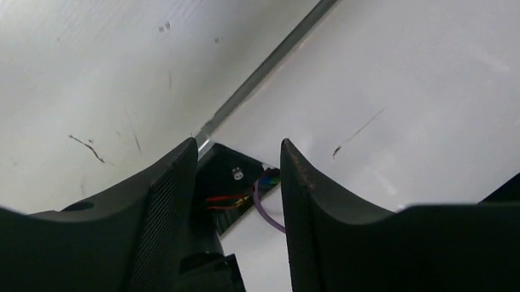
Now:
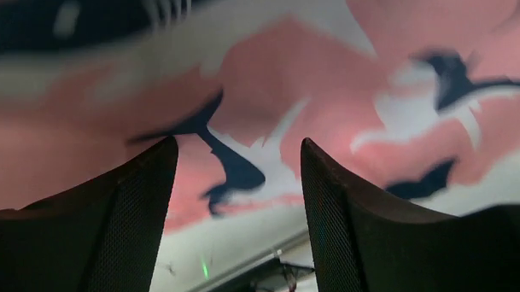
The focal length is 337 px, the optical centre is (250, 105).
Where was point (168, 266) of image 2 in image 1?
[90, 146]
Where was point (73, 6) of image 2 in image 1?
out of view
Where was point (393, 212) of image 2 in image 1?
on the gripper
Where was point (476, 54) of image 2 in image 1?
out of view
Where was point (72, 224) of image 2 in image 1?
on the gripper
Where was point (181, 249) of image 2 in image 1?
[91, 116]
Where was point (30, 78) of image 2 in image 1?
out of view
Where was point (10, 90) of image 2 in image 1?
out of view
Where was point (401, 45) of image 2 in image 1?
out of view
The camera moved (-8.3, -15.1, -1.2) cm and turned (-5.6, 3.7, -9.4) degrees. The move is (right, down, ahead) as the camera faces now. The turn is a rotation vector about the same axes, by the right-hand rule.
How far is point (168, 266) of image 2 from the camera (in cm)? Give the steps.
Match in image 1: (90, 146)
Lens distortion: small
With the camera's turn undone = (90, 146) rotated by (5.6, -3.7, 9.4) degrees = (61, 85)
Shift in y = 85 - 266 = -181 px
Pixels from centre = 85 - 105 = -20 px
Depth = (focal length · move down - pixels from centre · move ahead) / shift = (337 · (-15.1) - (-20) · (-1.2)) / (-181) = (-5088.7 - 24) / (-181) = -5112.7 / (-181) = 28.2 cm
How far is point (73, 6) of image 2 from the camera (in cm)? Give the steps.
Match in image 1: out of view, so can't triangulate
Estimated depth ≈ 10.4 cm
